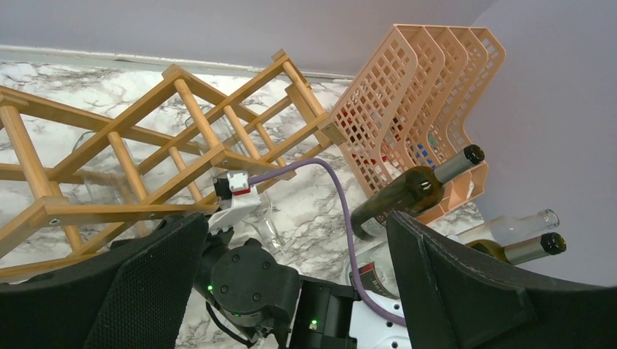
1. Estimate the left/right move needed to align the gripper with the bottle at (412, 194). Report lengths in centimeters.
right 16.7 cm
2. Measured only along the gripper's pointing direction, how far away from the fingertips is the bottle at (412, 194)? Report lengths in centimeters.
21.5 cm
